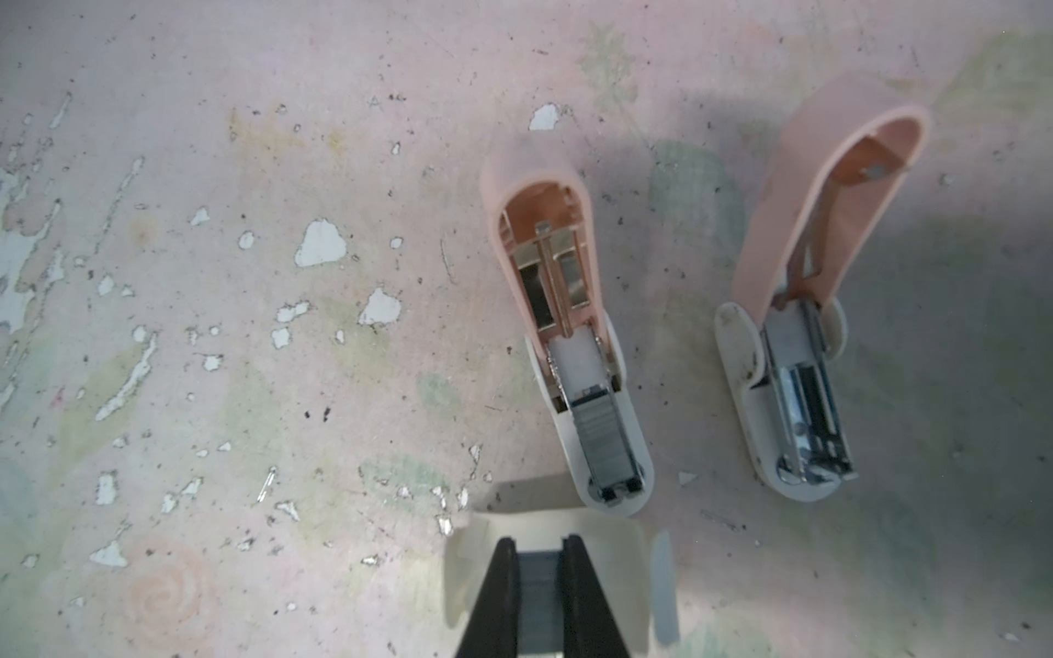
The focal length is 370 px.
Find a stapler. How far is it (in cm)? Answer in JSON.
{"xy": [535, 195], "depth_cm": 7.4}
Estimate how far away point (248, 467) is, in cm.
14.5
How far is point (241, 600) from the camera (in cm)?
14.2
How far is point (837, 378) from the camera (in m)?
0.132
